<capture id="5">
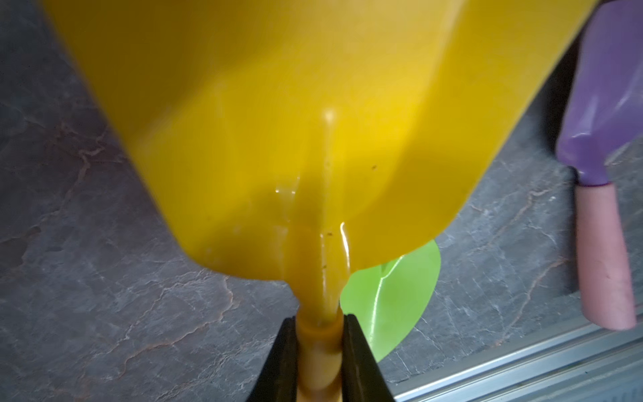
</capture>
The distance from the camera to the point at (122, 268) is 15 cm.
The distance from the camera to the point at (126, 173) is 13 cm.
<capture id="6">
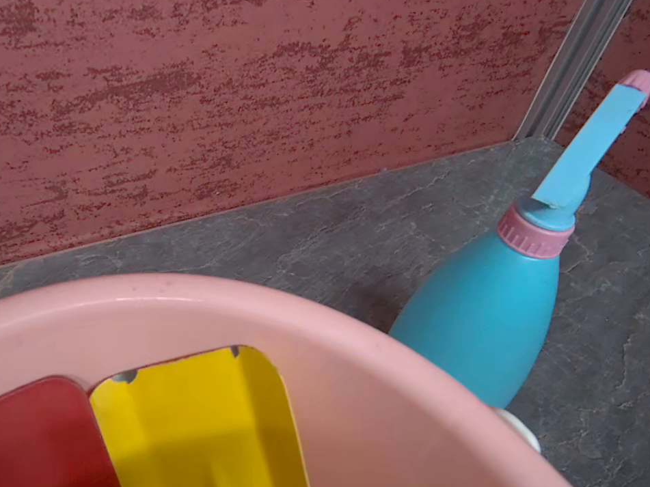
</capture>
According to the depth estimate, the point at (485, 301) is 28 cm from the camera.
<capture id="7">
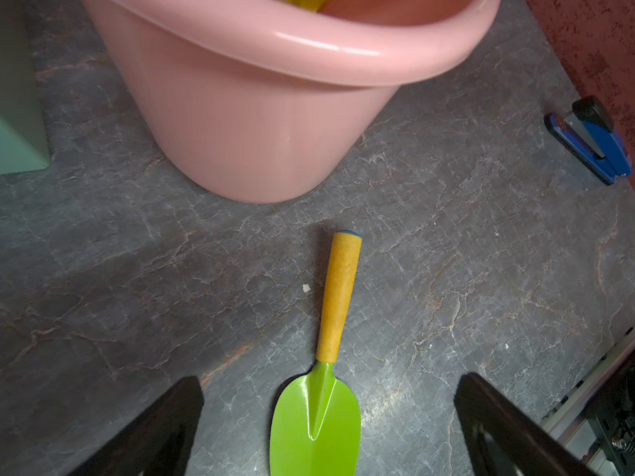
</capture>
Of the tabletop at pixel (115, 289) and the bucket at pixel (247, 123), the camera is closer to the bucket.
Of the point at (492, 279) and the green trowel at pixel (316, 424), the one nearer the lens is the green trowel at pixel (316, 424).
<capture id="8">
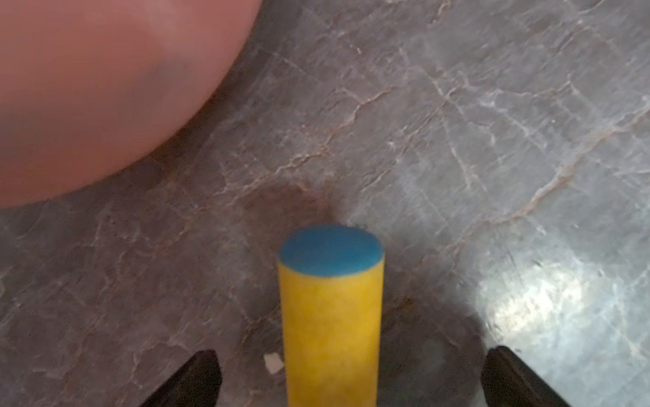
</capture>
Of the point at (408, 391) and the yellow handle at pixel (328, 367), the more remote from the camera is the point at (408, 391).
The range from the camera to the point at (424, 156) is 10 cm.
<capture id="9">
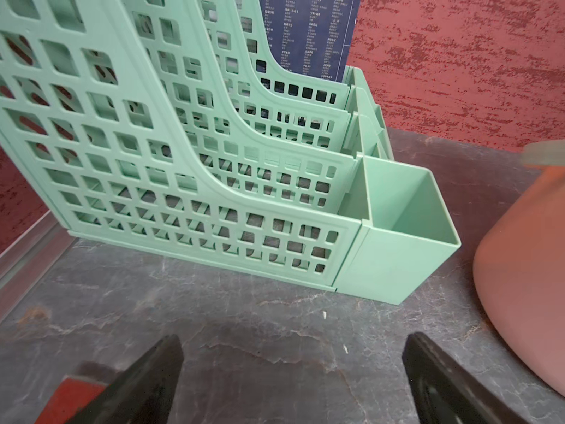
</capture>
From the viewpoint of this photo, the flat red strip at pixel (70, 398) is 15 cm away.
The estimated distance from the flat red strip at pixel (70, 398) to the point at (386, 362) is 21 cm.
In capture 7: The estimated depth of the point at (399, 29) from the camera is 8 cm.
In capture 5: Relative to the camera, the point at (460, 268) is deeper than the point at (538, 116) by 3 cm.
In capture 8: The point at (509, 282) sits 10 cm from the camera.
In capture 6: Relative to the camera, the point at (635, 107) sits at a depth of 26 cm.
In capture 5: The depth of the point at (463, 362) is 21 cm.
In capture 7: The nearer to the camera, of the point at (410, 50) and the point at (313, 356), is the point at (410, 50).
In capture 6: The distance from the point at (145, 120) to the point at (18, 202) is 13 cm.
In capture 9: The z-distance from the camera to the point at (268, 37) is 32 cm.
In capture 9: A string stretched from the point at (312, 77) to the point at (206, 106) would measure 18 cm.
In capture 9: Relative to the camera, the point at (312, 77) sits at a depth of 33 cm.
